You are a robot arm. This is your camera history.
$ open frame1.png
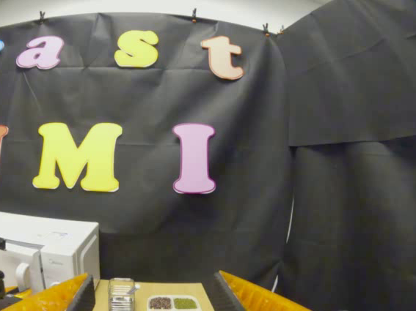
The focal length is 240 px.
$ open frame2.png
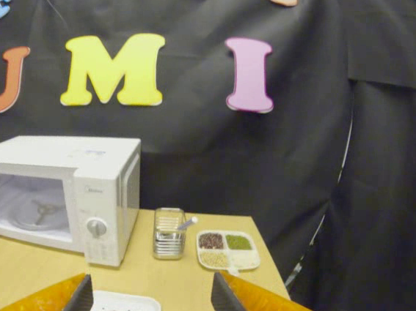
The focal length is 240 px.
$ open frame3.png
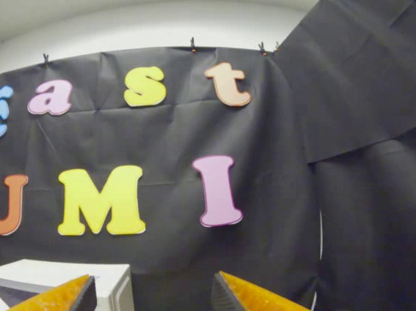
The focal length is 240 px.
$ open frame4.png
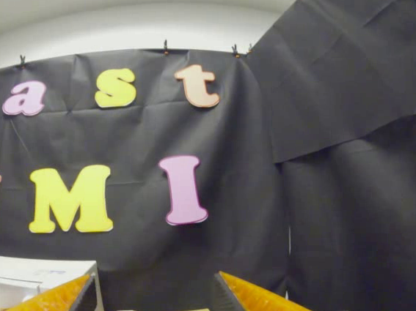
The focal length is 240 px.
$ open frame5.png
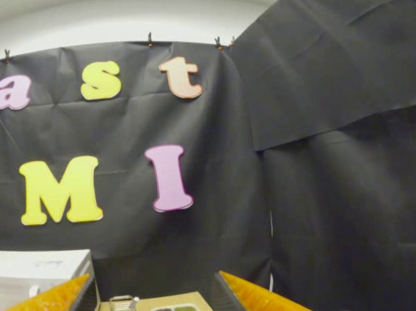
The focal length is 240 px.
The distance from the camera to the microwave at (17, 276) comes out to 37 cm.
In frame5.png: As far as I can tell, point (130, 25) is 123 cm from the camera.
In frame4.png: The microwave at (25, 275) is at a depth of 41 cm.
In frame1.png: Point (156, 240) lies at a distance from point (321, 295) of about 72 cm.
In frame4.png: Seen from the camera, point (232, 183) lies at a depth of 101 cm.
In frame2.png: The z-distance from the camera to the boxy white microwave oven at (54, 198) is 52 cm.
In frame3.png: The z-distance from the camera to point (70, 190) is 85 cm.
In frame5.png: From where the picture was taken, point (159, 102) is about 105 cm away.
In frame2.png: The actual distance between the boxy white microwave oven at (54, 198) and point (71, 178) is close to 19 cm.
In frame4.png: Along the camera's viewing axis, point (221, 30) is 138 cm out.
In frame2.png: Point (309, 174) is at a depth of 90 cm.
